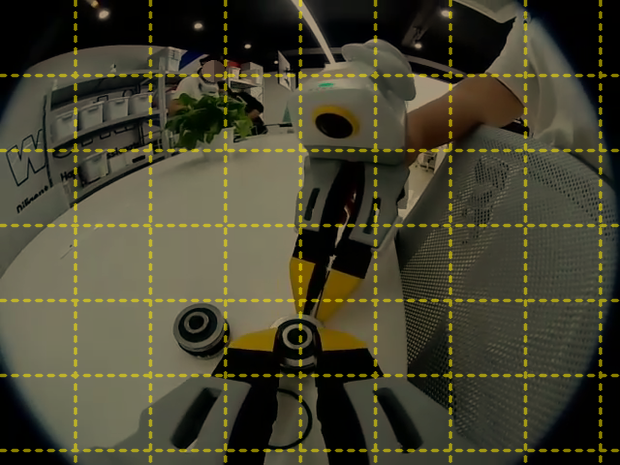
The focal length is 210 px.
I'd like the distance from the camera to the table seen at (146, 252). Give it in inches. The estimated depth of the table seen at (146, 252) from the camera is 8.6 inches.
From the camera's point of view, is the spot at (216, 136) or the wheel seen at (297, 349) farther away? Checking the wheel seen at (297, 349) against the spot at (216, 136), the farther from the camera turns out to be the spot at (216, 136).
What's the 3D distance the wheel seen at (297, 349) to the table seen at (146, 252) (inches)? Measured point to point, the wheel seen at (297, 349) and the table seen at (146, 252) are 9.7 inches apart.
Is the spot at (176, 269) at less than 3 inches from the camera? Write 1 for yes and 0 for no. 0
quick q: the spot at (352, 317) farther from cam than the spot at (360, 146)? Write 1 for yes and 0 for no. 1
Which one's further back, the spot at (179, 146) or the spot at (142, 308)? Of the spot at (179, 146) and the spot at (142, 308), the more distant from the viewpoint is the spot at (179, 146).
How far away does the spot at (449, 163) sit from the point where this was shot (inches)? The spot at (449, 163) appears at a camera distance of 7.9 inches.
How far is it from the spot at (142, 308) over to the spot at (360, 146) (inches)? The direct distance between the spot at (142, 308) and the spot at (360, 146) works out to 9.1 inches.
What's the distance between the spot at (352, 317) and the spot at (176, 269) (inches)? As the crow flies, the spot at (352, 317) to the spot at (176, 269) is 7.6 inches.
